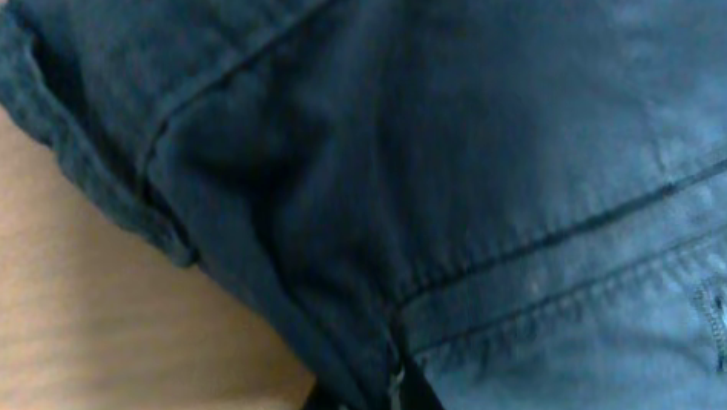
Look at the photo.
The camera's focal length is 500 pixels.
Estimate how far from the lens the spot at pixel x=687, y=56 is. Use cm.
12.8

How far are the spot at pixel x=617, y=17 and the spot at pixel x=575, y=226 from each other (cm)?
5.4

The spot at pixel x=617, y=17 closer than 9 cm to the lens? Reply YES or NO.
NO.

